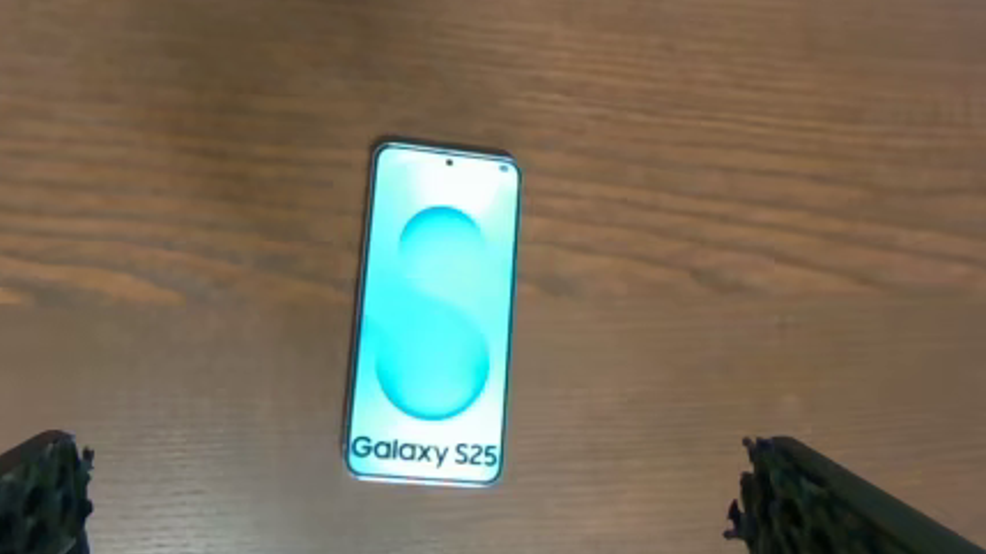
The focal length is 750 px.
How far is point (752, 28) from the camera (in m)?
0.396
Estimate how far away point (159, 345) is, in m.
0.313
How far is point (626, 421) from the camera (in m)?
0.347
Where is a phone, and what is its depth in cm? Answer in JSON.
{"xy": [435, 293], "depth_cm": 33.1}
